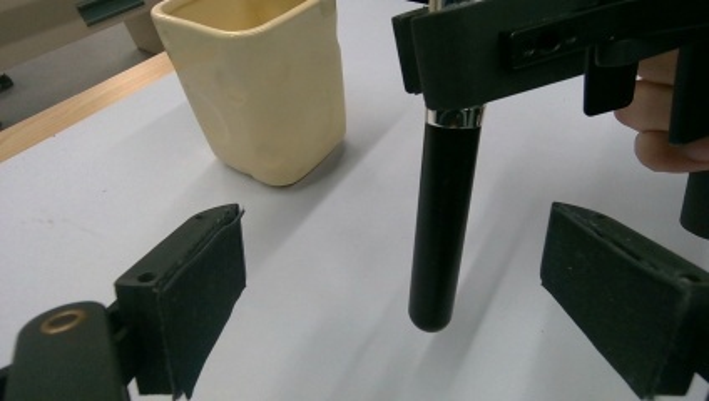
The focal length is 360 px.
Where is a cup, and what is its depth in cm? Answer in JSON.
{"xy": [251, 49], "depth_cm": 17.1}
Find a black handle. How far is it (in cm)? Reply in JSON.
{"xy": [448, 142], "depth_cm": 10.0}
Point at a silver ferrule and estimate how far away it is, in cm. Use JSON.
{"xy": [464, 119], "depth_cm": 9.6}
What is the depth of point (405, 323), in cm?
18.1
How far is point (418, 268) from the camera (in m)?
0.123
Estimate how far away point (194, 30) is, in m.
0.174
